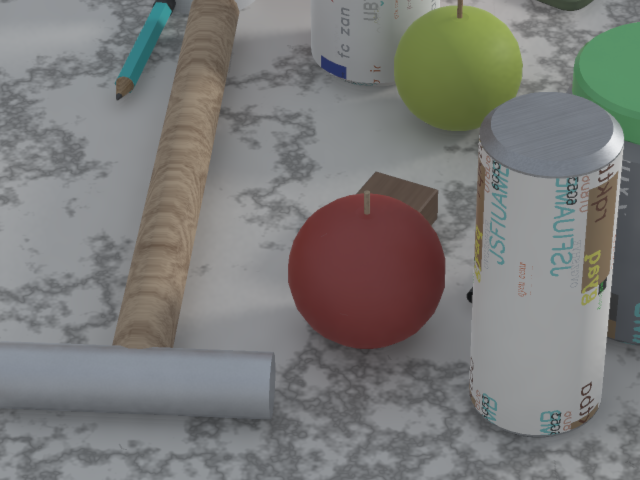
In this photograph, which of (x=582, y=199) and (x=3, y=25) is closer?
(x=582, y=199)

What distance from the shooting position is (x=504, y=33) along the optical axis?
40.29 inches

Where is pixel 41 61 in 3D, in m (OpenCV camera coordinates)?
(-0.138, -0.089, 1.099)

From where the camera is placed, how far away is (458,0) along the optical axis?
1.02m

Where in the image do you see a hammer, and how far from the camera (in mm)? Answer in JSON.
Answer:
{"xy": [158, 278], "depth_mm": 919}

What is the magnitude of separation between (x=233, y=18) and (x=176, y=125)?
0.345 feet

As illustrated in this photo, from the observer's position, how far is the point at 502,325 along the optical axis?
84.3 centimetres

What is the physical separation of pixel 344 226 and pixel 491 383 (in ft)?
0.29

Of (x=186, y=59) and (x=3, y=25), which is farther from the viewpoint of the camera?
(x=3, y=25)

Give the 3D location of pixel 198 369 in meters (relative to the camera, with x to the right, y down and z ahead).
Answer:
(-0.048, 0.051, 0.872)

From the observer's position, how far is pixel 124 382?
87.3 centimetres

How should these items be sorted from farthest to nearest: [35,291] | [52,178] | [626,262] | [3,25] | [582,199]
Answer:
[3,25] > [52,178] > [35,291] > [626,262] > [582,199]

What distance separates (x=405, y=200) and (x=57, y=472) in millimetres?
209

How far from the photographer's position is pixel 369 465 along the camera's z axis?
864 mm

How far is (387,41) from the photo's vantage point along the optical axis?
1.05 m

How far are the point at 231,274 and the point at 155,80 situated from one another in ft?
0.53

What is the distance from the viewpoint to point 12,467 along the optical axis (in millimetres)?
865

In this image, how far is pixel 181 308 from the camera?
0.94 meters
